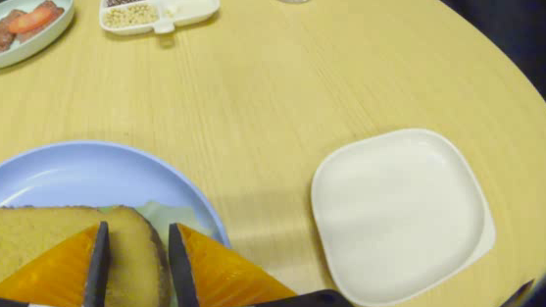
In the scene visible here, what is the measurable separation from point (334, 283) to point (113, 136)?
218mm

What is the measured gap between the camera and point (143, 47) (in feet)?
1.039

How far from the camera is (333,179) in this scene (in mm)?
230

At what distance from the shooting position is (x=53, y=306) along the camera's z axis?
68mm

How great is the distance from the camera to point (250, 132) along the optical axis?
259 millimetres

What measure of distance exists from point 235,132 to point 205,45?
0.473 feet

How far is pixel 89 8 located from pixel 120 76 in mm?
218

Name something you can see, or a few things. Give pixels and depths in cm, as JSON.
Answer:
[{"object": "worktop", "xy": [262, 75], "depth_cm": 30.7}, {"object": "white square tray", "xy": [399, 212], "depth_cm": 22.3}, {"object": "blue plate", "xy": [66, 173], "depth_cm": 19.6}]

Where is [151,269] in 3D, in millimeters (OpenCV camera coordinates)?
(-51, 66, 134)

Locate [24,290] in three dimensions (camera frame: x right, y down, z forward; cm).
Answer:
(-7.1, 5.8, 7.0)

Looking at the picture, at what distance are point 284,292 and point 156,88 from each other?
0.817 feet

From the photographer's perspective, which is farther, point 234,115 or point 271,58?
point 271,58

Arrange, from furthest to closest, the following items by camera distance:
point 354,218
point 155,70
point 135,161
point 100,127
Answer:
point 155,70, point 100,127, point 354,218, point 135,161

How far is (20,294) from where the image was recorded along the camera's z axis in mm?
67

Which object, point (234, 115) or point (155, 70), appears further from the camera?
point (155, 70)

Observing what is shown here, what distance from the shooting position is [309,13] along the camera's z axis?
40.2 cm

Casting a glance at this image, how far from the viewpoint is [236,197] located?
0.726 ft

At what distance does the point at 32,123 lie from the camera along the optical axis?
23.3 cm
